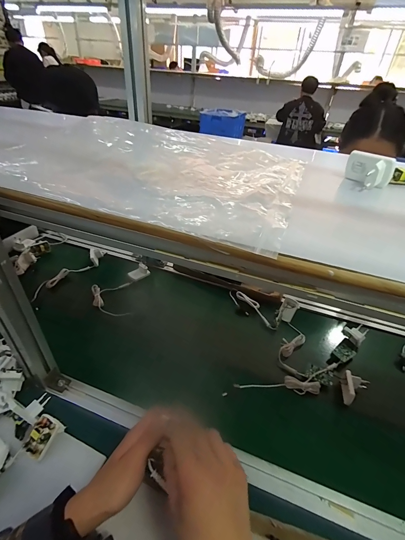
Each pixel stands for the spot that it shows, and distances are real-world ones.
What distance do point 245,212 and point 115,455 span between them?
13.70 inches

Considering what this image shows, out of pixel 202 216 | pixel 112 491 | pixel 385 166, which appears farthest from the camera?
pixel 385 166

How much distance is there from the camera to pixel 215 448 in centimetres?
33.1

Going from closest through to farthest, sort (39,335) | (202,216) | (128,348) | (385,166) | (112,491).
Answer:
(202,216) < (112,491) < (385,166) < (39,335) < (128,348)

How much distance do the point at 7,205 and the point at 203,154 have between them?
0.954 ft

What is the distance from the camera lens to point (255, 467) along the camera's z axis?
44.8 cm

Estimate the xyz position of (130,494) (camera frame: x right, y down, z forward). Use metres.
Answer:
(-0.087, 0.272, 0.332)

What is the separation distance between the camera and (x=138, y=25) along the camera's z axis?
55.0cm

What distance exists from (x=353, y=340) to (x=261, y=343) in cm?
22.2

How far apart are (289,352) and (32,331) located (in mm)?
534

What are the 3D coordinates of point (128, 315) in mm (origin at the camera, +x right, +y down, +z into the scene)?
(-202, 125, 743)

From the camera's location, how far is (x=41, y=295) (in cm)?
75.1

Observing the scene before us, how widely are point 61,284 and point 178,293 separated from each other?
0.345 meters

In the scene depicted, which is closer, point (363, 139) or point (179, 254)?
point (179, 254)

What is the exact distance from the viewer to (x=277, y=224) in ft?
0.885

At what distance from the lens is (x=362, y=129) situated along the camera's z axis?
768 millimetres

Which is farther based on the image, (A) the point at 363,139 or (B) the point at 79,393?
(A) the point at 363,139

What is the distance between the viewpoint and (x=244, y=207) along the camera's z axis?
0.285 meters

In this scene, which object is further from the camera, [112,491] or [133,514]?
[133,514]

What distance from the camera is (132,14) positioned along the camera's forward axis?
0.542 meters

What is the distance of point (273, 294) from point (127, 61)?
2.185ft

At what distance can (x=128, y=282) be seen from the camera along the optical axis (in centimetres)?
79.6

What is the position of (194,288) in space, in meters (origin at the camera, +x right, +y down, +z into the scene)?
(-0.025, 0.055, 0.821)
